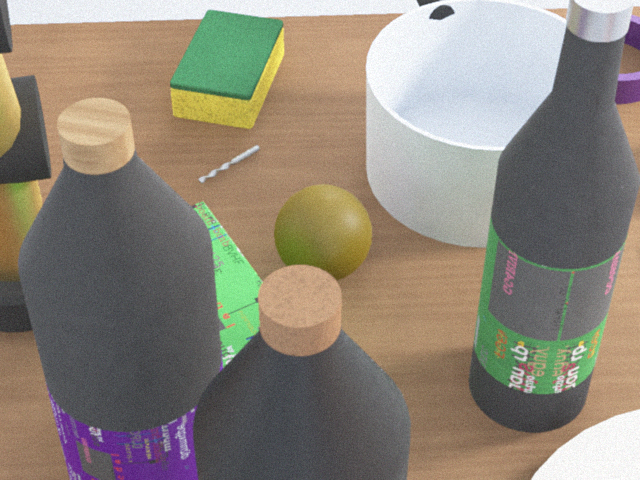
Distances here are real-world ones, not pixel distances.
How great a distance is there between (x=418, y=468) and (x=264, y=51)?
0.382 meters

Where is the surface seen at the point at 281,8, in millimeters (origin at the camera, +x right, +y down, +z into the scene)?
(-78, -467, 2574)

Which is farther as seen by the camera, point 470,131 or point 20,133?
point 470,131

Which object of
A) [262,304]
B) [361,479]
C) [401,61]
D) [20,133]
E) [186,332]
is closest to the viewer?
[262,304]

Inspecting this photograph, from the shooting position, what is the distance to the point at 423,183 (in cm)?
87.7

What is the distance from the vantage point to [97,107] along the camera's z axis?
53.0 cm

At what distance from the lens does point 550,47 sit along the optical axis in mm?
954

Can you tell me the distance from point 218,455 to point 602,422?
35.0cm

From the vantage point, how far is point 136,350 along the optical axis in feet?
1.852

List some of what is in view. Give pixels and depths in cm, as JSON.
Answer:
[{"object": "ball", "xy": [323, 230], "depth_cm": 83.4}]

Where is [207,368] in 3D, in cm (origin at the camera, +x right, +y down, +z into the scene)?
(-5.4, 6.1, 61.0)

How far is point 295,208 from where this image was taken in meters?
0.845

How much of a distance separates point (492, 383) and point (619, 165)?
0.597 ft

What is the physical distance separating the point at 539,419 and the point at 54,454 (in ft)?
0.979

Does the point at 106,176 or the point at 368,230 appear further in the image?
the point at 368,230

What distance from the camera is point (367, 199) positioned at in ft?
3.080

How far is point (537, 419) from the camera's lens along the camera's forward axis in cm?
78.4

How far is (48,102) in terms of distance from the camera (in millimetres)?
1016
